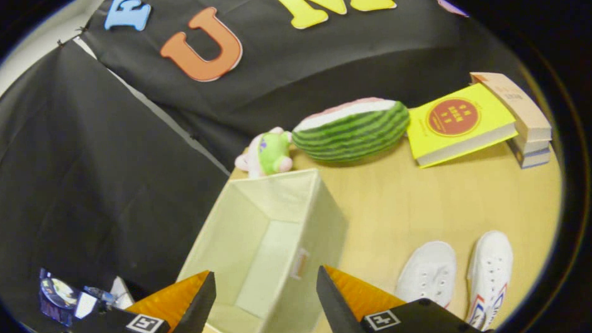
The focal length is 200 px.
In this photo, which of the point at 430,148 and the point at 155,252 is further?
the point at 155,252

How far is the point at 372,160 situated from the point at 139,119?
3.073 feet

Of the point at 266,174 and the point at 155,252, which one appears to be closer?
the point at 266,174

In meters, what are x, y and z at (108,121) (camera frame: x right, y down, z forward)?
(-0.791, -0.266, 0.574)

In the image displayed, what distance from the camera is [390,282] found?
242mm

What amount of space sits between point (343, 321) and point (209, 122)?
0.887m

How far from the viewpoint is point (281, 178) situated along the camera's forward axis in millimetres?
303

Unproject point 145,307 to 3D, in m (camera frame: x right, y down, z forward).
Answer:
(-0.074, 0.082, 0.055)

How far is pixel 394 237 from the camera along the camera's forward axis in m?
0.302

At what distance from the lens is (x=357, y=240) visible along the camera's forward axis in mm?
333

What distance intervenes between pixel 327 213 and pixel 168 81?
0.818 m

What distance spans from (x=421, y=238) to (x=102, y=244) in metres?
1.101

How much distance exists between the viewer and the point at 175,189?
2.687 ft

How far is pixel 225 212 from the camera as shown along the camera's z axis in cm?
33.0

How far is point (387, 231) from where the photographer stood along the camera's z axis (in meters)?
0.318

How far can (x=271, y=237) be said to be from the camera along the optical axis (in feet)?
1.349

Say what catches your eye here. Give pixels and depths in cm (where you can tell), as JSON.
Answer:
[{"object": "yellow book", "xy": [456, 123]}, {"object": "watermelon-slice cushion", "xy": [352, 128], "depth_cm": 40.1}, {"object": "pale cream fabric storage box", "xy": [289, 202], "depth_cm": 35.6}]

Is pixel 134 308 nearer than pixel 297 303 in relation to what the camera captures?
Yes
